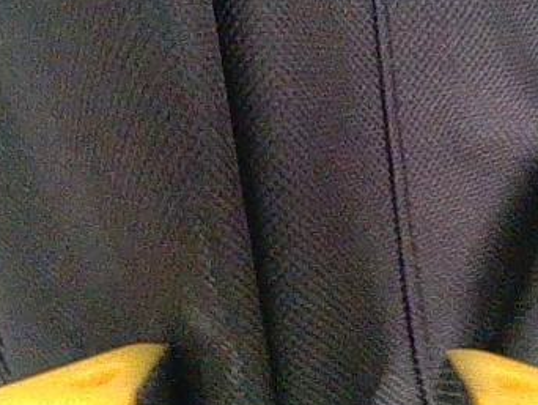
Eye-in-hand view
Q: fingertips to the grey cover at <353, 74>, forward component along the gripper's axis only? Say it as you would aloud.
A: Two centimetres
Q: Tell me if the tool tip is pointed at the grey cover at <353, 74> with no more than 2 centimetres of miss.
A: No
